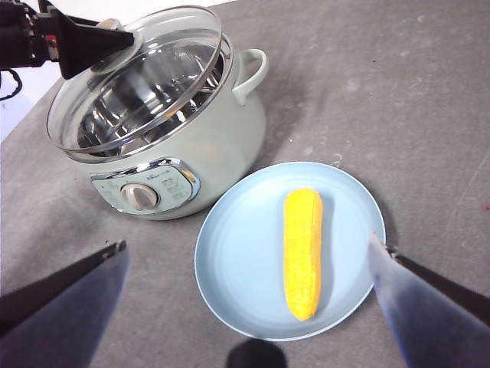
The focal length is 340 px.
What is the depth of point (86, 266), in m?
0.10
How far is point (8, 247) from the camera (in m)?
0.54
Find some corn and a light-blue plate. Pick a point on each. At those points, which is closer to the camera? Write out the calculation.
Corn: pixel (303, 206), depth ≈ 35.2 cm
Light-blue plate: pixel (239, 248), depth ≈ 39.1 cm
Compare the depths: 35.2 < 39.1
Answer: corn
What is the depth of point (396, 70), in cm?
48.4
